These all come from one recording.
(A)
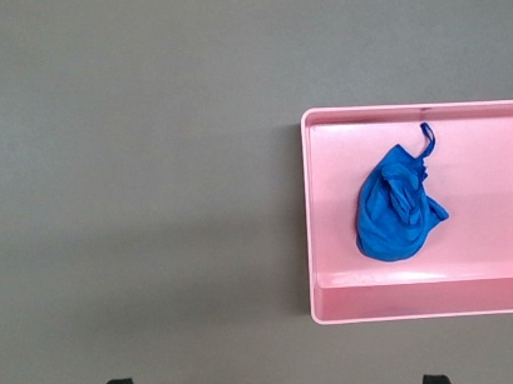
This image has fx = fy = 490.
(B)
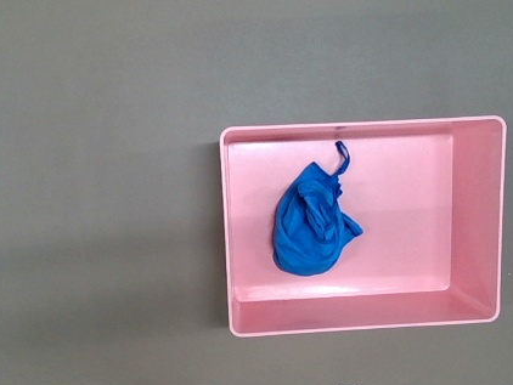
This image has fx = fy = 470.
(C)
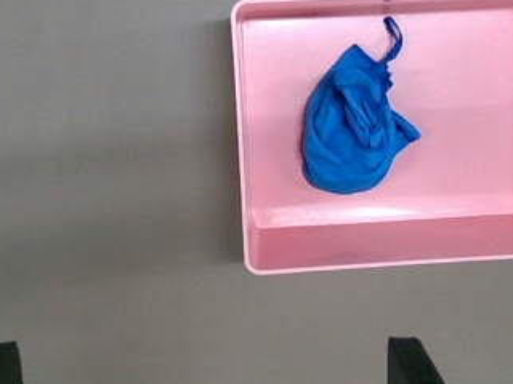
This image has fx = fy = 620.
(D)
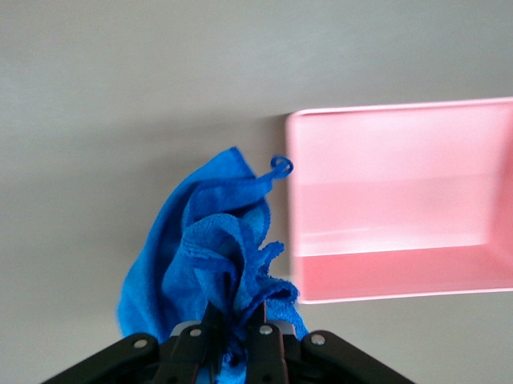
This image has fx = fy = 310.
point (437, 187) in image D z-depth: 17.0 inches
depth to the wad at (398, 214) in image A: 22.4 inches
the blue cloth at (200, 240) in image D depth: 5.5 inches
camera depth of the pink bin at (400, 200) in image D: 17.2 inches
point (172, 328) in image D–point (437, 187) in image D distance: 16.1 inches
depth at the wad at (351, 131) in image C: 23.1 inches
